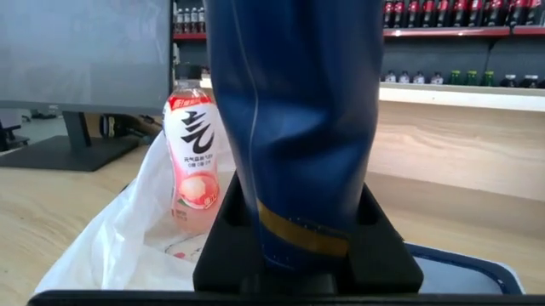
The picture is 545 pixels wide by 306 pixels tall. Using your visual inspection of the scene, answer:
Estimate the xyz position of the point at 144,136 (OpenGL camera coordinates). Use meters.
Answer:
(-0.352, 0.052, -0.769)

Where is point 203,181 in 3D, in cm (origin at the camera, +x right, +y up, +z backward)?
(-8.8, -3.4, -35.8)

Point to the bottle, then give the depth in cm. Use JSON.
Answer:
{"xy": [195, 161], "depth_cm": 34.4}

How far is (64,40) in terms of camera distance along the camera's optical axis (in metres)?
0.614

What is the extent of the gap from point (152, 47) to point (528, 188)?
75.8cm

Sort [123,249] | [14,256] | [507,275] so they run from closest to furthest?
[507,275]
[123,249]
[14,256]

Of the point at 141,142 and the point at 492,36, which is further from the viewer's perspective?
the point at 492,36

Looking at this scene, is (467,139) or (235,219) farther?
(467,139)

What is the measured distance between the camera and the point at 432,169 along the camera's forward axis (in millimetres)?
525

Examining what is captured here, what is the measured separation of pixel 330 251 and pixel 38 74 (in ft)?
2.691

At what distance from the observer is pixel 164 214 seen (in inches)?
14.77

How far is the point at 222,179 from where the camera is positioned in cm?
43.8

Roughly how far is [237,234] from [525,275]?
1.305 feet

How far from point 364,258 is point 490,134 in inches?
21.11

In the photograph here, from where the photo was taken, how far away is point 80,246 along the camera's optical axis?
26.9 centimetres

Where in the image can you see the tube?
(293, 110)

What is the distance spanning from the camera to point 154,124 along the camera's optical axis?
77.7 centimetres

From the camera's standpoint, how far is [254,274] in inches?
2.65

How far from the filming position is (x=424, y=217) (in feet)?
1.398
